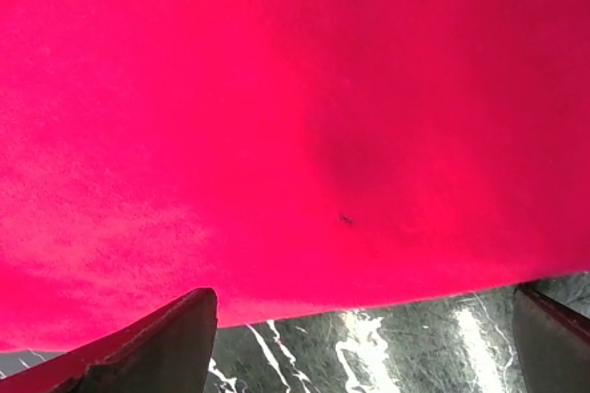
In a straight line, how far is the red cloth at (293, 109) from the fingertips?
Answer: The gap is 5.6 centimetres.
